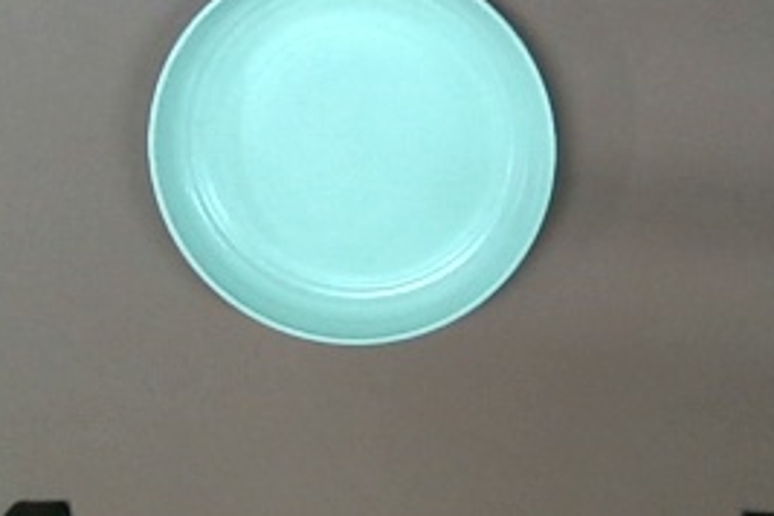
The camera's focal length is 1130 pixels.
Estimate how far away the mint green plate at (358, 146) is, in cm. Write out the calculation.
Real span ≈ 20.0 cm
Opposite edges: (149, 147), (558, 147)
Apparent span = 558 - 149 = 409 px
Distance from the camera = focal length · real span / apparent span = 1130 · 20.0 / 409 = 55.3 cm
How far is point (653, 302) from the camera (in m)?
0.597
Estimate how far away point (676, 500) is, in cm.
62.5
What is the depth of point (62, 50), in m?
0.561
